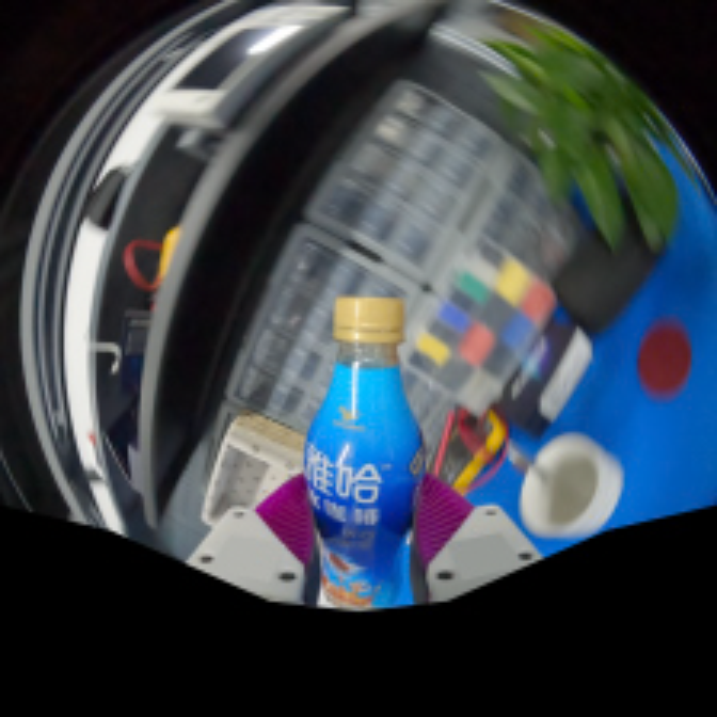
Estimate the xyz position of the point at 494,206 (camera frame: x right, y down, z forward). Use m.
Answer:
(0.191, -0.214, 0.322)

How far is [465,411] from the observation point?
0.393 meters

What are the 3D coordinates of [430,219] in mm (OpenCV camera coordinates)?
(93, -182, 330)

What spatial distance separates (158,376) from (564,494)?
426 millimetres

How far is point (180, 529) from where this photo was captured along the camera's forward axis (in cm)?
81.0

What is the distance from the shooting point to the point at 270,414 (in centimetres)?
41.3

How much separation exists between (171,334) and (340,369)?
9.23 inches

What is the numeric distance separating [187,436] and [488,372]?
0.650 meters

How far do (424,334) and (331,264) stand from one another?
14.8 centimetres

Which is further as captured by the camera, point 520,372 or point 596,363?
point 520,372

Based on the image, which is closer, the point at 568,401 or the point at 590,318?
the point at 590,318

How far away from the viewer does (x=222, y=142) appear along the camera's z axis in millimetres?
205

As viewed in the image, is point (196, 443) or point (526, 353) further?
point (196, 443)

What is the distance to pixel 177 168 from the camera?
0.313m

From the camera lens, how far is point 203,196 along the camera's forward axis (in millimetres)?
179

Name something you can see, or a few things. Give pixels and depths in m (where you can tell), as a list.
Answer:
- grey keyboard-like panel [321, 283]: 0.352 m
- colour-checker chart [497, 312]: 0.318 m
- blue mat [651, 449]
- green leafy plant [600, 136]

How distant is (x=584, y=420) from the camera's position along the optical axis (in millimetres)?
241

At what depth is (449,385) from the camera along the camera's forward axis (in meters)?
0.351
